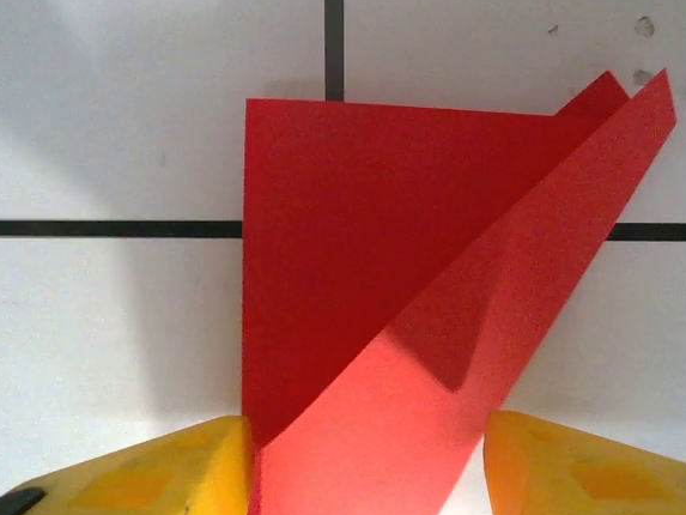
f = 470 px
In the depth comparison of the paper near (369, 213) and the spot at (99, 448), the closer one is the paper near (369, 213).
The spot at (347, 429) appears at a camera distance of ten centimetres.
The distance from the paper near (369, 213) to the spot at (526, 132) is three centimetres.
